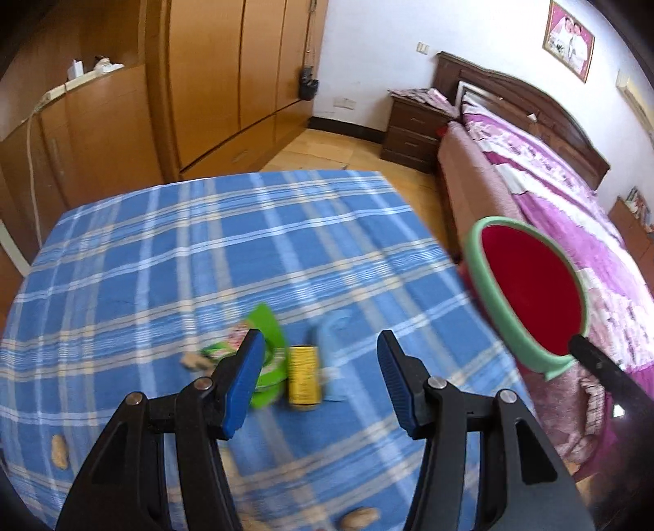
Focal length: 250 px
Q1. Find the real distance, not the image one, between the yellow wrapper at (x=303, y=382) and the checked cloth at (x=163, y=265). Measure in metres. Reply in plain English.
A1. I get 0.180 meters.

Q2. Is the checked cloth at (x=163, y=265) further back in the scene than the yellow wrapper at (x=303, y=382)? (Y/N)
A2. Y.

Q3. How far is it from the spot at pixel (x=198, y=381) over to the spot at pixel (x=293, y=159) (metres)? Reply in plain English.
A3. 1.665 meters

Q4. Which of these is closer to the viewer: the spot at pixel (x=228, y=371) or the bin at (x=527, y=294)? Reply in plain English.
A4. The closer one is the spot at pixel (x=228, y=371).

